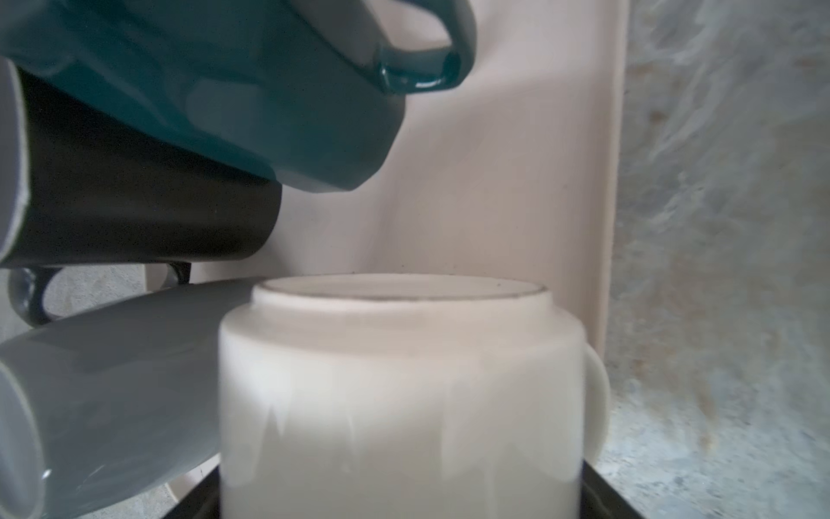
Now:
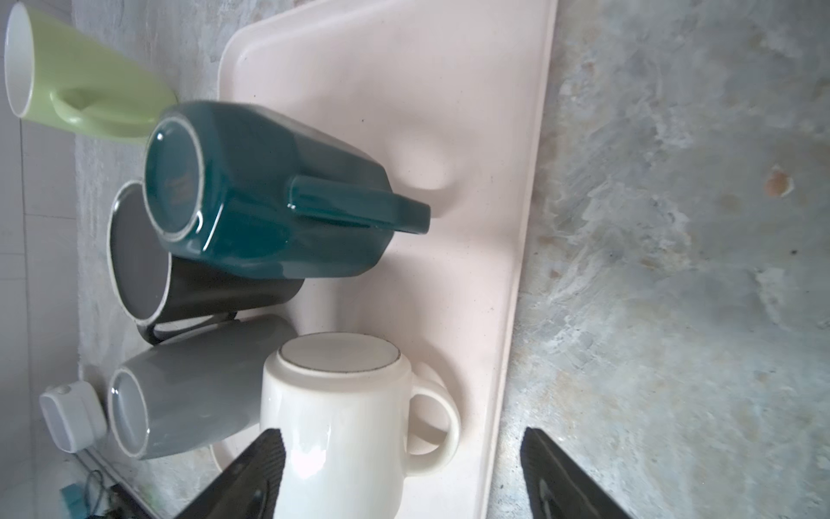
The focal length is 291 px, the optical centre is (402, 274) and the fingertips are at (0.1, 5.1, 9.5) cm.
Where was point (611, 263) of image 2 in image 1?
[747, 78]
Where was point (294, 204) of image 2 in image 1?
out of view
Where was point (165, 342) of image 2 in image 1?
[61, 318]
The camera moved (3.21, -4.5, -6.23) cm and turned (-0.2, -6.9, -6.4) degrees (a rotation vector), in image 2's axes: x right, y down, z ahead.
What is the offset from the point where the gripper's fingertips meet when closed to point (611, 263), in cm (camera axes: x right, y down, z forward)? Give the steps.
Match in image 1: (747, 78)
Lens distortion: small
Without the rotation = (747, 78) rotated by (0.2, 6.9, 6.4) degrees = (872, 90)
Shift in x = 872 - 611 = 261 px
Pixels from centre = 872 - 402 = 470 px
Depth = (focal length * move right - pixels from centre * move ahead) / shift = (291 * 3.21 - 470 * (-6.23)) / 261 = (934.11 - (-2928.1)) / 261 = 3862.21 / 261 = 14.8 cm
Right of the camera = (x - centre x) * depth / focal length = (611 - 402) * 14.8 / 291 = 10.6 cm
Down from the camera = (y - centre y) * depth / focal length = (263 - 274) * 14.8 / 291 = -0.6 cm
Offset = (right, down, depth) - fingertips = (10.6, -0.6, 14.8) - (0.1, 5.1, 9.5) = (10.5, -5.7, 5.3) cm
Would closing now pinch that exact spot? no
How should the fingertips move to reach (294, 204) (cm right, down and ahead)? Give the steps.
Match in image 1: out of view, so can't triangulate
Depth by eye ~ 12.4 cm
Right of the camera ~ -4.6 cm
Down from the camera ~ -2.8 cm
Offset = (right, down, depth) - fingertips = (-4.6, -2.8, 12.4) - (0.1, 5.1, 9.5) = (-4.7, -7.9, 2.9) cm
Would closing now pinch that exact spot? no
